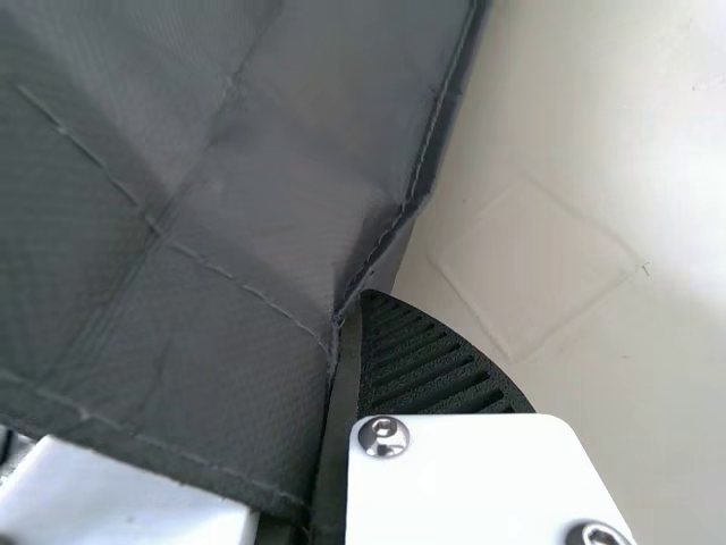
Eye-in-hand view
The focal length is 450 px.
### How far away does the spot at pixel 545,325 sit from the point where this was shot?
0.148 metres

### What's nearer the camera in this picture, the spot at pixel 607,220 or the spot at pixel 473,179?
The spot at pixel 607,220

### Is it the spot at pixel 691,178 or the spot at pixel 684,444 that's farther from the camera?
The spot at pixel 691,178

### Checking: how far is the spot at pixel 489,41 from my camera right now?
0.237 metres

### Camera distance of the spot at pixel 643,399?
0.122 metres

